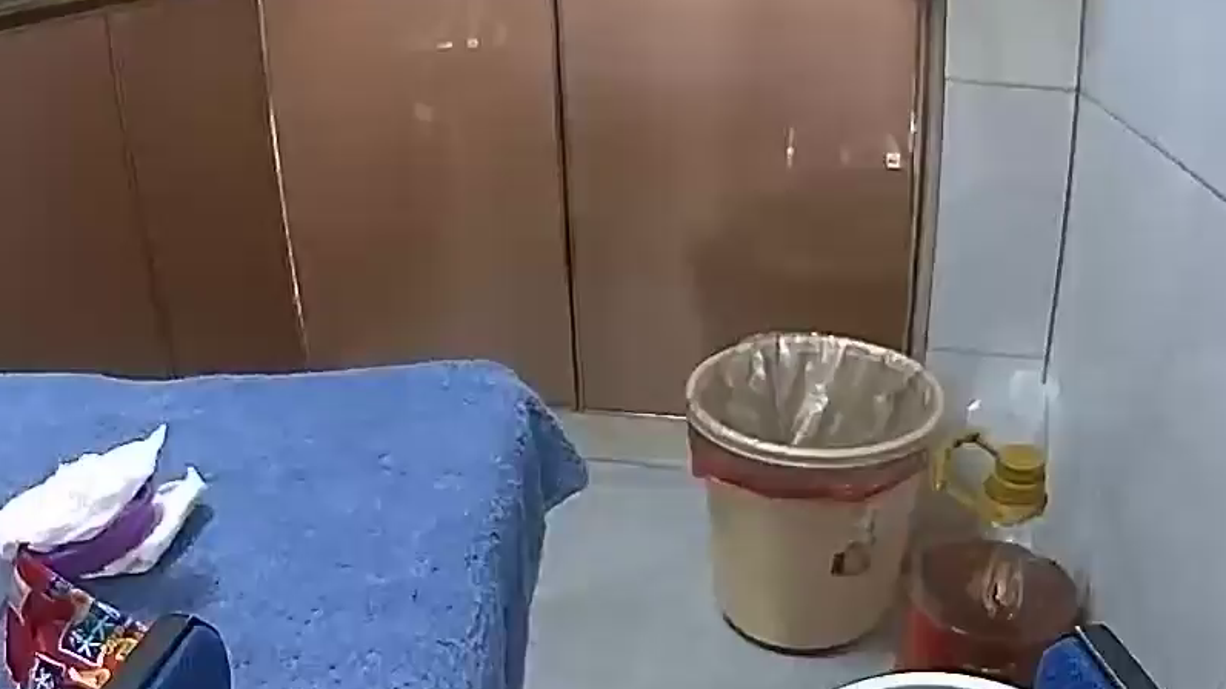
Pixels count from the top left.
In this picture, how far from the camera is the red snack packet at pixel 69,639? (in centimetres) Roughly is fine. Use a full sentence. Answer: The distance from the camera to the red snack packet at pixel 69,639 is 32 centimetres.
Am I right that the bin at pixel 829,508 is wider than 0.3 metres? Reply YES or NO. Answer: NO
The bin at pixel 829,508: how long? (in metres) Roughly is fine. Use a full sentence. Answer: The physical length of the bin at pixel 829,508 comes to roughly 0.36 metres.
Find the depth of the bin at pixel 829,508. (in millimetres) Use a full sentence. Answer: Looking through the camera, the bin at pixel 829,508 is about 913 millimetres away.
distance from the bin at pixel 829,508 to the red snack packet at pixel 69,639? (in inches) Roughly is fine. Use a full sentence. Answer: In the real scene, the bin at pixel 829,508 and the red snack packet at pixel 69,639 are separated by 29 inches, point to point.
